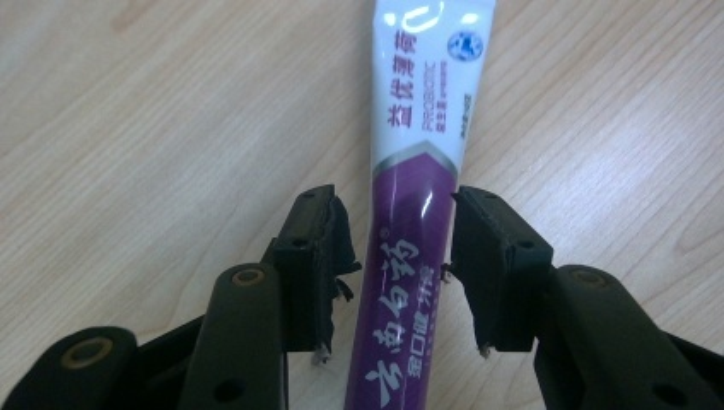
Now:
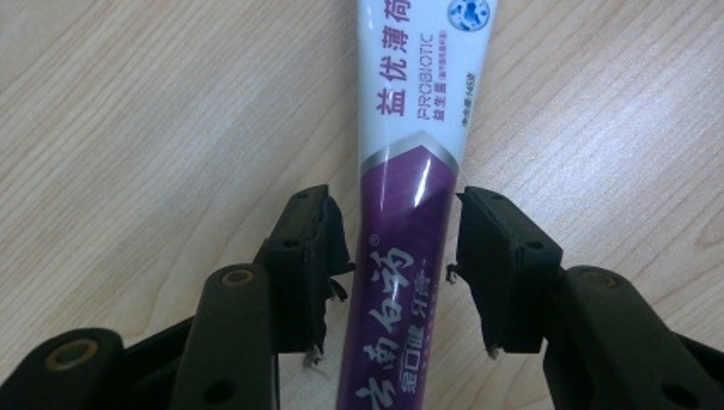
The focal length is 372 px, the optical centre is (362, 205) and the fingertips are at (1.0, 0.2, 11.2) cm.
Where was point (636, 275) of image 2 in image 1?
[622, 277]
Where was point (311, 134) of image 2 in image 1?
[329, 146]
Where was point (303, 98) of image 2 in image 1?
[323, 116]
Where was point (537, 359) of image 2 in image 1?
[530, 358]
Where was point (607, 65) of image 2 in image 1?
[586, 91]
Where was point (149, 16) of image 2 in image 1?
[194, 47]
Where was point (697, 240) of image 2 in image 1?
[676, 245]
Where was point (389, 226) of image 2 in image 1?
[397, 221]
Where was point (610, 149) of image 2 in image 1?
[592, 163]
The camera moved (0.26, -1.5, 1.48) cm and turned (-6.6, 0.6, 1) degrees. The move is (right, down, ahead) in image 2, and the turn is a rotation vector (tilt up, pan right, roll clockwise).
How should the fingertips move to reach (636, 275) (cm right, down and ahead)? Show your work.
Match in image 1: (622, 277)
Lens distortion: small
Without the rotation = (622, 277) rotated by (6.6, -0.6, -1) degrees = (613, 229)
Disparity in y = 229 - 275 = -46 px
Pixels from centre = 229 - 205 = 24 px
Depth = (focal length * move down - pixels from centre * move ahead) / disparity = (372 * (-1.5) - 24 * 1.48) / (-46) = (-558 - 35.52) / (-46) = -593.52 / (-46) = 12.9 cm
Right of the camera = (x - centre x) * depth / focal length = (636 - 362) * 12.9 / 372 = 9.5 cm
Down from the camera = (y - centre y) * depth / focal length = (275 - 205) * 12.9 / 372 = 2.4 cm
From the fingertips = (right, down, depth) - fingertips = (9.5, 2.4, 12.9) - (1.0, 0.2, 11.2) = (8.5, 2.2, 1.7) cm
Between the fingers? no
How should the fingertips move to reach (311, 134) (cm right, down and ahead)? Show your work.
Match in image 1: (329, 146)
Lens distortion: small
Without the rotation = (329, 146) rotated by (6.6, -0.6, -1) degrees = (323, 102)
Disparity in y = 102 - 134 = -32 px
Pixels from centre = 102 - 205 = -103 px
Depth = (focal length * move down - pixels from centre * move ahead) / disparity = (372 * (-1.5) - (-103) * 1.48) / (-32) = (-558 - (-152.44)) / (-32) = -405.56 / (-32) = 12.7 cm
Right of the camera = (x - centre x) * depth / focal length = (311 - 362) * 12.7 / 372 = -1.7 cm
Down from the camera = (y - centre y) * depth / focal length = (134 - 205) * 12.7 / 372 = -2.4 cm
From the fingertips = (right, down, depth) - fingertips = (-1.7, -2.4, 12.7) - (1.0, 0.2, 11.2) = (-2.7, -2.6, 1.5) cm
Between the fingers? no
